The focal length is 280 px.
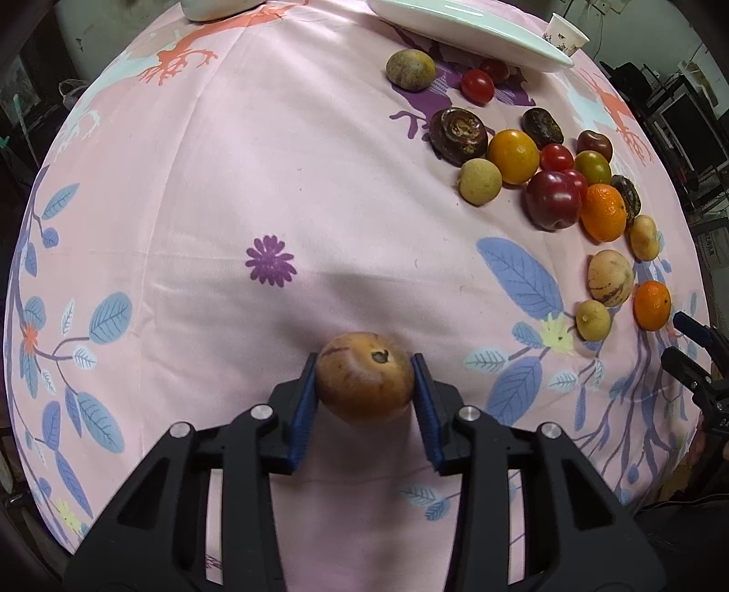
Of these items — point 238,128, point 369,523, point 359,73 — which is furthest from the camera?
point 359,73

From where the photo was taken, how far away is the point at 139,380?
0.359 feet

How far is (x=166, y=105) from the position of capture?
150mm

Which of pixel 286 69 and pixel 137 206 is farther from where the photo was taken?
pixel 286 69

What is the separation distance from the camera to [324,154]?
0.504 feet

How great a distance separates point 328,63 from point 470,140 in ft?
0.455

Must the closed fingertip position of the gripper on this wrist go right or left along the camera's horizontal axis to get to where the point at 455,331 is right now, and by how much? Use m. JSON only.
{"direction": "right", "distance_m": 0.047}

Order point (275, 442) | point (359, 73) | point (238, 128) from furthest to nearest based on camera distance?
point (359, 73), point (238, 128), point (275, 442)

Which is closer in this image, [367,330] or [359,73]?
[367,330]

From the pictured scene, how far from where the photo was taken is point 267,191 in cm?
14.3

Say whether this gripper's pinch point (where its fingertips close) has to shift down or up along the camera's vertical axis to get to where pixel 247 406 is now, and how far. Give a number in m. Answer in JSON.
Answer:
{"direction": "down", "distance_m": 0.021}

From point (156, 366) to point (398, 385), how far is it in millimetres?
122

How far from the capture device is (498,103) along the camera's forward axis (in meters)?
0.192

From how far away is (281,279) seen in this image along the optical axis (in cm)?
13.2

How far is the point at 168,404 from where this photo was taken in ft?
0.359

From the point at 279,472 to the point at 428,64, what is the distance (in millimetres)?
256

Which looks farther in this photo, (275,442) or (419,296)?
(419,296)

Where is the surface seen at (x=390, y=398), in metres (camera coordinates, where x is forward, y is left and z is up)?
(0.093, -0.009, -0.038)

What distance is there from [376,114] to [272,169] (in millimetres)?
83

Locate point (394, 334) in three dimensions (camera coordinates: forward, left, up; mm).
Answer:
(133, -15, -22)

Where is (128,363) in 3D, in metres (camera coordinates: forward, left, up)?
(0.110, 0.131, -0.041)

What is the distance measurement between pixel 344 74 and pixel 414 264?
168mm

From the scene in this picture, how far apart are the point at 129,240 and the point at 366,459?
0.600ft

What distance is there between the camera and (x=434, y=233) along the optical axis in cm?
15.0

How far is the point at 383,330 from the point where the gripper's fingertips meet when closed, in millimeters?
18

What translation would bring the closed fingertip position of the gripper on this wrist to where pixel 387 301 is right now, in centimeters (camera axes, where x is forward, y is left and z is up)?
(0.6, -1.2, 2.9)

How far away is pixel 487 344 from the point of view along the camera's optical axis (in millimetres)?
135
